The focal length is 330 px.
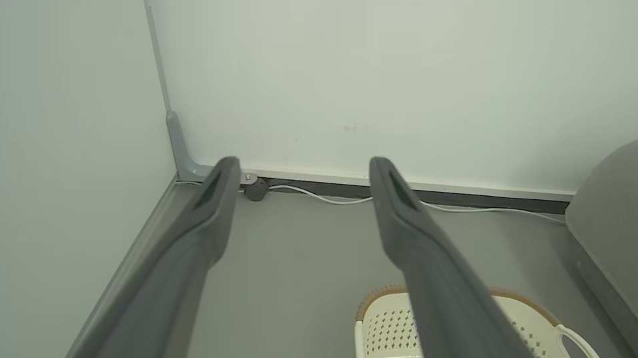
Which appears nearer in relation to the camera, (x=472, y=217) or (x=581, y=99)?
(x=581, y=99)

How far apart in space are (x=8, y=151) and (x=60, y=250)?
149 millimetres

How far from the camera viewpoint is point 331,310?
580 millimetres

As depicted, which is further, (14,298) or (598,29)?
(598,29)

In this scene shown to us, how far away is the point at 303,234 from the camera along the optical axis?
2.305 ft

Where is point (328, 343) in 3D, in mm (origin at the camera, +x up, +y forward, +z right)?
(-261, 536, 13)

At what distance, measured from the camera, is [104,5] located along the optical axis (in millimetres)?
410

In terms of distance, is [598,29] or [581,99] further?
[581,99]

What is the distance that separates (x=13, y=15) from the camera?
0.905 ft

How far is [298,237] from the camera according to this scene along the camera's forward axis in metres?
0.693

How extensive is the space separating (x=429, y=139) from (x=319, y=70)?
0.285m

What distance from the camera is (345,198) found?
793 millimetres

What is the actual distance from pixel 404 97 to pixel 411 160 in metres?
0.158

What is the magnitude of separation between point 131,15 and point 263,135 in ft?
1.119

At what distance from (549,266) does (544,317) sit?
28.9 centimetres

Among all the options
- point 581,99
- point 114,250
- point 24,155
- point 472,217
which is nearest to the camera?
point 24,155

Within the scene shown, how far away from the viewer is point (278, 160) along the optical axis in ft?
2.479

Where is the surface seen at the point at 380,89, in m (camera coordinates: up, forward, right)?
(0.180, 0.647, 0.122)

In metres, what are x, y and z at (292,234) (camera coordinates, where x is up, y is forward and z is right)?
(-0.118, 0.697, -0.058)

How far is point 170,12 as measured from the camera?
0.542 meters

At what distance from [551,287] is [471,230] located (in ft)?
0.567

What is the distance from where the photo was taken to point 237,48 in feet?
1.933

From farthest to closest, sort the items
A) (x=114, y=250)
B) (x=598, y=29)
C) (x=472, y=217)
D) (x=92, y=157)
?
1. (x=472, y=217)
2. (x=598, y=29)
3. (x=114, y=250)
4. (x=92, y=157)
